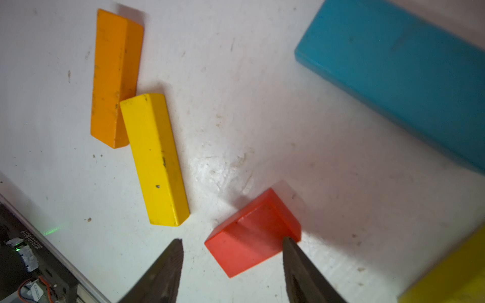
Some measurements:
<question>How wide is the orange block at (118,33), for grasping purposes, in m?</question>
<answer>0.032 m.</answer>
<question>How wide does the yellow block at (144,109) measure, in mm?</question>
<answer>31 mm.</answer>
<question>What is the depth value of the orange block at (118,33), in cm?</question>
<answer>11.0 cm.</answer>
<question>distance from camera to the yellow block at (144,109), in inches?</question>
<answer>4.5 in.</answer>
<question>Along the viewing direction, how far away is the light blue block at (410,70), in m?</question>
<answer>0.067 m.</answer>
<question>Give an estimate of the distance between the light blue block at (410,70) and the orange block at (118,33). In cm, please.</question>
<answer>15.7 cm.</answer>
